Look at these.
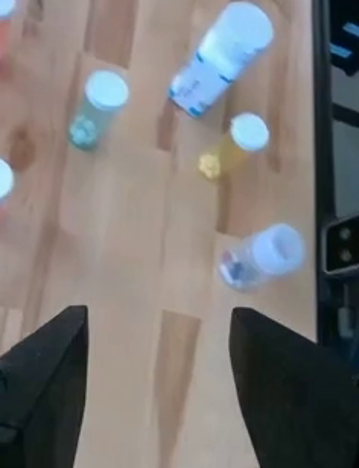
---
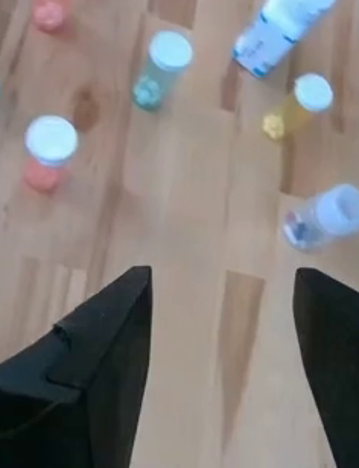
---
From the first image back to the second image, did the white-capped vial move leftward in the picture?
no

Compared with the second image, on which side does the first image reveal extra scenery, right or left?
right

